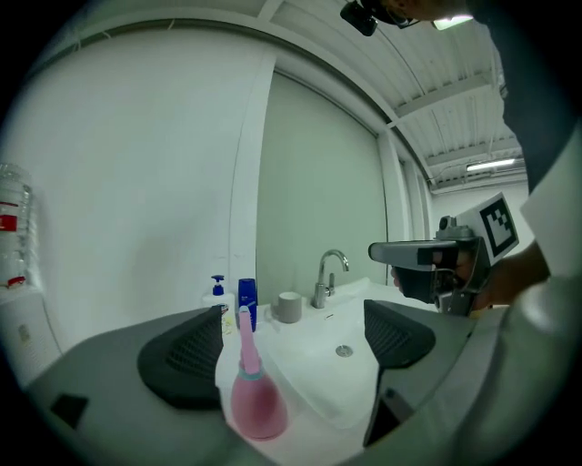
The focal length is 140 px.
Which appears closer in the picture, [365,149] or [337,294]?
[337,294]

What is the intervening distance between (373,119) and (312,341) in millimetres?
2216

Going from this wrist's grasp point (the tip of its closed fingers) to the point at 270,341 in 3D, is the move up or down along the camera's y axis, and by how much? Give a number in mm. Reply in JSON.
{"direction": "down", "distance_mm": 295}

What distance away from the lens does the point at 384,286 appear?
2.528ft

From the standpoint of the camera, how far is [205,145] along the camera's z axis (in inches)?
15.82

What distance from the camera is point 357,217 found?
1061 mm

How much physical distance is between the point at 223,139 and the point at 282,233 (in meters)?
0.493

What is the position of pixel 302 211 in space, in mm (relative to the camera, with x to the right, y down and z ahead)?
(52, -132, 767)

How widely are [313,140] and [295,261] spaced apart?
84.2cm

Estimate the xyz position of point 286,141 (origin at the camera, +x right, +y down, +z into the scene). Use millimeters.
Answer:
(-39, -575, 749)

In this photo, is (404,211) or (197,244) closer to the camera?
(197,244)

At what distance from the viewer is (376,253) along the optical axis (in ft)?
0.540

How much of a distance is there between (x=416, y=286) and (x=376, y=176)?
1602 millimetres

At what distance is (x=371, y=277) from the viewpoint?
1135 millimetres

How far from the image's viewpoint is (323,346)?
1.469ft

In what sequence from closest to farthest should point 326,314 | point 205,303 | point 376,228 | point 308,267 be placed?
1. point 205,303
2. point 326,314
3. point 308,267
4. point 376,228

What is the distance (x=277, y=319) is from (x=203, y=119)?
32.53 inches

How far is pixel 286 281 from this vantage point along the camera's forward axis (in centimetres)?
68.5

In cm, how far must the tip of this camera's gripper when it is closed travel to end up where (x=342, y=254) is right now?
40.2

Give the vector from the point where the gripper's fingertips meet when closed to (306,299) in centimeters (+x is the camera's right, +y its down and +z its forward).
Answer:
(5.4, 24.2, 47.9)

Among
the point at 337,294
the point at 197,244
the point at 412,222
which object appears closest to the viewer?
the point at 197,244

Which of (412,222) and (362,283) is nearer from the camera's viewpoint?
(362,283)

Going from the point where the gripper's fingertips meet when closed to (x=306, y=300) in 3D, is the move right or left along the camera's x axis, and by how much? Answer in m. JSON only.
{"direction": "right", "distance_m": 0.049}

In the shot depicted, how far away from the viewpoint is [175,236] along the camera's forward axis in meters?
0.355

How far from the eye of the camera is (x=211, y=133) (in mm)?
412

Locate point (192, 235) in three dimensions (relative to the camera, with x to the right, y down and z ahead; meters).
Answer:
(-0.321, 0.001, 0.381)

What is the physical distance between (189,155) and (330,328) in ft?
2.808
